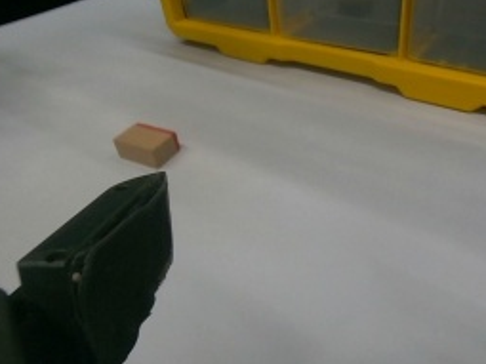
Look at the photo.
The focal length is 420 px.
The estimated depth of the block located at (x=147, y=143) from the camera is 26.7 centimeters.
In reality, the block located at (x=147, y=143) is 2.7 centimeters wide.
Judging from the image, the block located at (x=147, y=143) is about 4.2 centimeters long.
